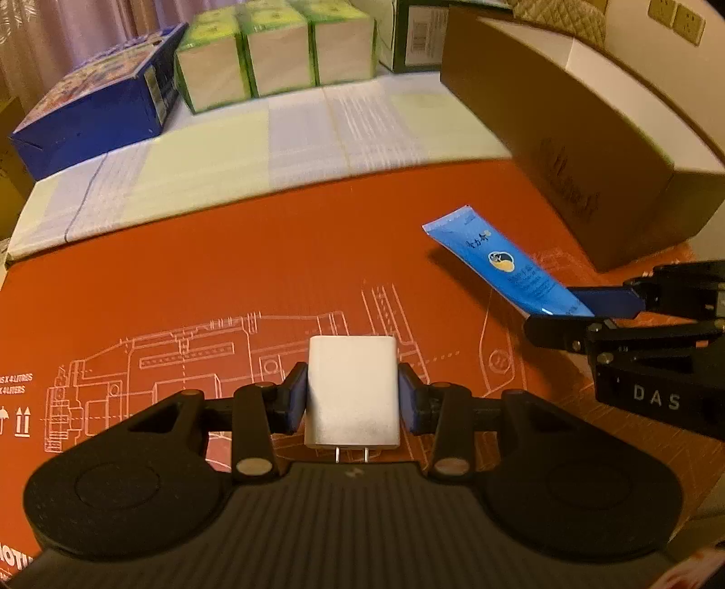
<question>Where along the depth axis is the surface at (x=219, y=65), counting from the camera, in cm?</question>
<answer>31.1 cm</answer>
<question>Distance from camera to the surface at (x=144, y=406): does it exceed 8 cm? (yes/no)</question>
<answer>yes</answer>
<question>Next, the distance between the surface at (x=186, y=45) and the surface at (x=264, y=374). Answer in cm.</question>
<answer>37.6 cm</answer>
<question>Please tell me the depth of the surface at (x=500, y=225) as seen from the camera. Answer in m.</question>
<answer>0.256 m</answer>
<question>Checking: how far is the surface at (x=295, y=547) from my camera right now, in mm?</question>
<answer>41 mm</answer>
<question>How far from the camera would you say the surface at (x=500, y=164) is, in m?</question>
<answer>0.303 m</answer>
